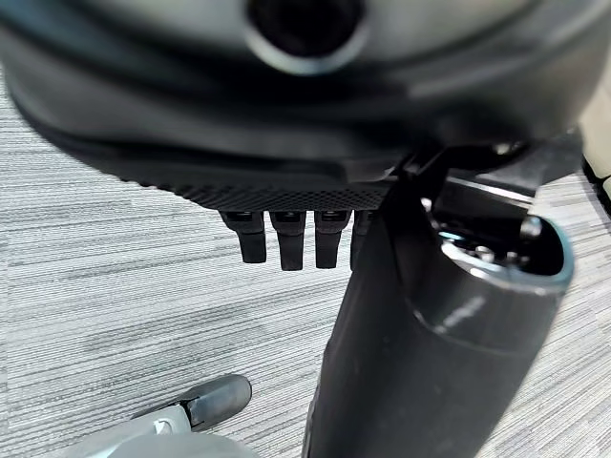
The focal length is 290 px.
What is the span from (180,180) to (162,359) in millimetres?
569

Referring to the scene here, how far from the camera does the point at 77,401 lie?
47.4 centimetres

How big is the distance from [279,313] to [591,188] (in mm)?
1242

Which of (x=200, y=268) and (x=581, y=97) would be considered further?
(x=200, y=268)

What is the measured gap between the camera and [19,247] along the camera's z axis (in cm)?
51.5

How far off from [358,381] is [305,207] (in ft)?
0.17

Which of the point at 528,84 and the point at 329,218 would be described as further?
the point at 329,218

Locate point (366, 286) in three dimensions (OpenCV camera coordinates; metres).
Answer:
(0.012, 0.012, 0.076)

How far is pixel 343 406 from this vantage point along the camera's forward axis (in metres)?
0.09

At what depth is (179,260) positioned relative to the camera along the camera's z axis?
57.8cm

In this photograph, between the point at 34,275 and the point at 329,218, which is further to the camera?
the point at 34,275

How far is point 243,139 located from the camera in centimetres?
5.7

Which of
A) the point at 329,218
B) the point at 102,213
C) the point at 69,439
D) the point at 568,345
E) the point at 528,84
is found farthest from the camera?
the point at 568,345

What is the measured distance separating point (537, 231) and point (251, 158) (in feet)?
0.21

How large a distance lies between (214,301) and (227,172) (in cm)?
56.0

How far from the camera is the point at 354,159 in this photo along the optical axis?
61 mm

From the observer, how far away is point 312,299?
24.78 inches

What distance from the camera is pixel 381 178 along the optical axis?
72 millimetres

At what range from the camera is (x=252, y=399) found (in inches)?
21.55

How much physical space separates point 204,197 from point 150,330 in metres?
0.56

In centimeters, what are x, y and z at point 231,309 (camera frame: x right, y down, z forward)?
(-17.6, 13.9, 57.9)

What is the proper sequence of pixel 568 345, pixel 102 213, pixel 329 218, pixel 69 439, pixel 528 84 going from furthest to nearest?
pixel 568 345, pixel 102 213, pixel 69 439, pixel 329 218, pixel 528 84

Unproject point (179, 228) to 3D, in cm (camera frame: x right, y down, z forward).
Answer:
(-28.9, -2.4, 59.5)
